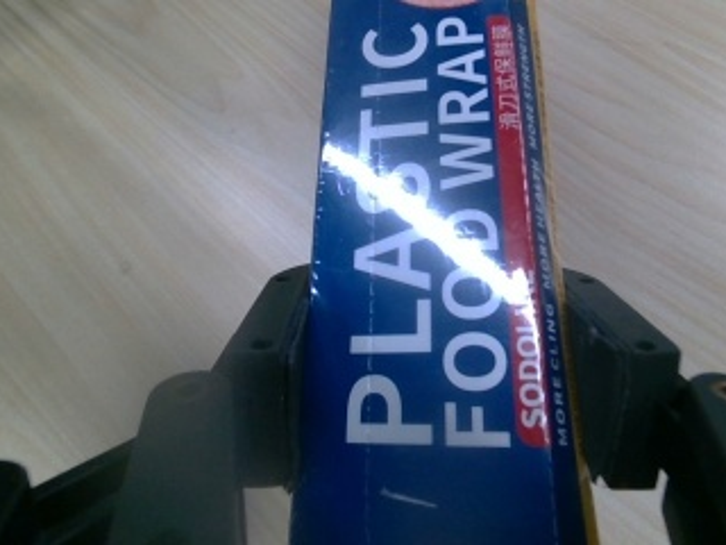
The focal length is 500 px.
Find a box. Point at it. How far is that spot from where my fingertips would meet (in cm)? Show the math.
Where the fingertips would meet: pixel (423, 300), depth ≈ 11.2 cm
Box: pixel (441, 464), depth ≈ 6.3 cm
Forward = object depth − fingertip depth = 6.3 − 11.2 = -4.9 cm
Right of the fingertips ≈ -0.2 cm
Down from the fingertips ≈ 1.8 cm
Total distance = √(forward² + right² + down²) = √((-4.9)² + (-0.2)² + 1.8²) = 5.2 cm
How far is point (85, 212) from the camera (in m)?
0.238
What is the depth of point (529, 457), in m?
0.062
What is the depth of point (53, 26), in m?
0.286
